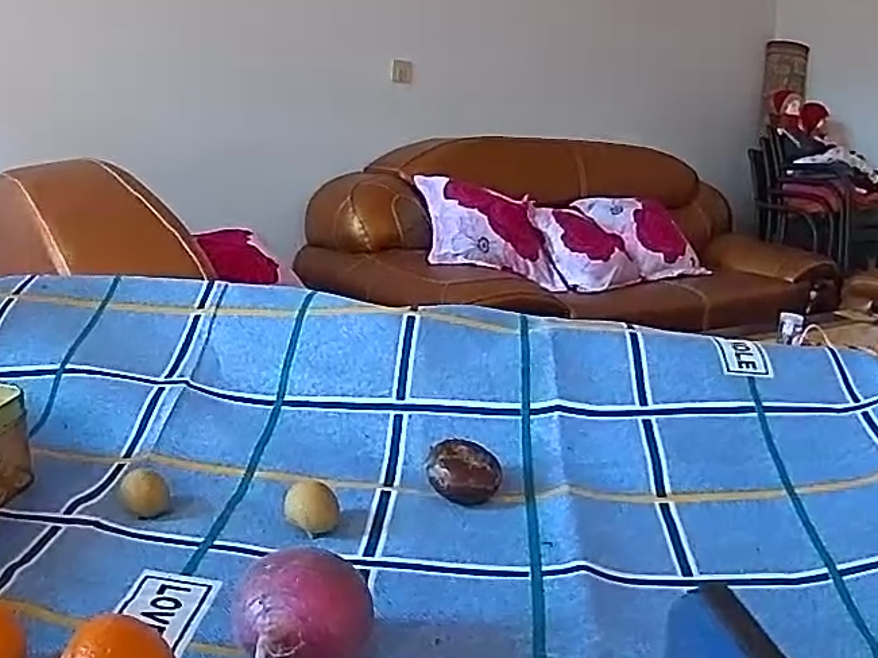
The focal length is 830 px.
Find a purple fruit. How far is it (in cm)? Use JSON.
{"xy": [304, 614], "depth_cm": 27.6}
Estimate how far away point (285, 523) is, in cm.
41.4
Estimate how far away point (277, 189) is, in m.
2.961
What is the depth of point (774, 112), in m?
3.662
